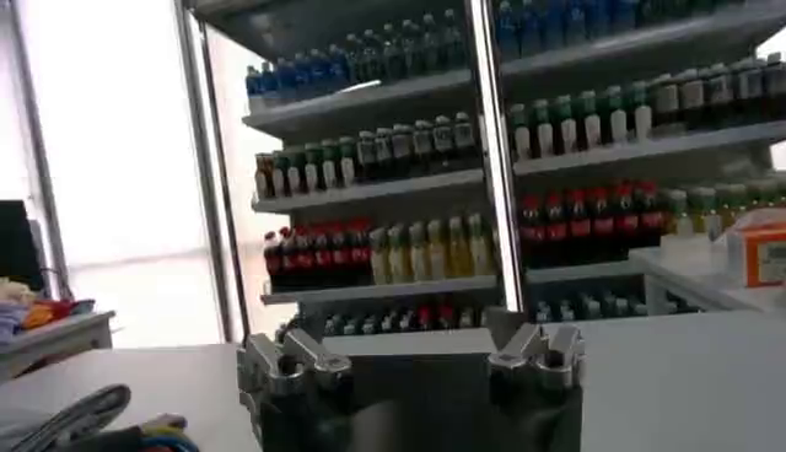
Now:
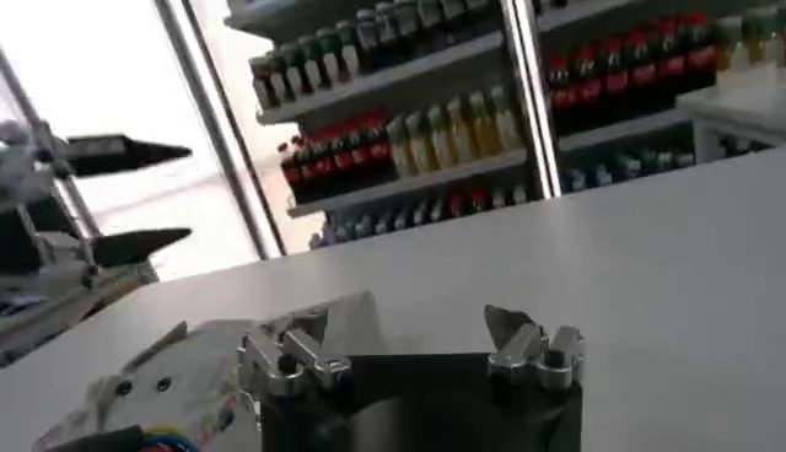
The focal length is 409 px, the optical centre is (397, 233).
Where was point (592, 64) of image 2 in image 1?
[560, 209]
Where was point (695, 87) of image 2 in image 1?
[643, 245]
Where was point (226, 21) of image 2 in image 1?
[244, 119]
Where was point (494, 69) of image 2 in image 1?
[474, 199]
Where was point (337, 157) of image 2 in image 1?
[318, 254]
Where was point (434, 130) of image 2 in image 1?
[413, 244]
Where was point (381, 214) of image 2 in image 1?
[351, 315]
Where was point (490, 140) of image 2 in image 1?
[464, 262]
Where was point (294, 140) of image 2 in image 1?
[282, 231]
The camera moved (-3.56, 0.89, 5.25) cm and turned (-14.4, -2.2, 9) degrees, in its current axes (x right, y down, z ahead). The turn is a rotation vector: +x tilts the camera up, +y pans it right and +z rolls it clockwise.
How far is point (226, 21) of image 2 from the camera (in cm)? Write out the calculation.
Same point in image 1: (244, 119)
Lens distortion: small
With the camera's turn undone = (244, 119) rotated by (14.4, 2.2, -9) degrees = (221, 28)
Parallax in y = 28 - 21 = 7 px, too small to triangulate
Depth by eye ≈ 145.2 cm
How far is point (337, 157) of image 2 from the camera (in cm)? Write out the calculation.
Same point in image 1: (318, 254)
Lens distortion: small
With the camera's turn undone = (318, 254) rotated by (14.4, 2.2, -9) degrees = (329, 162)
Parallax in x = 329 - 337 = -8 px, too small to triangulate
Depth by eye ≈ 145.7 cm
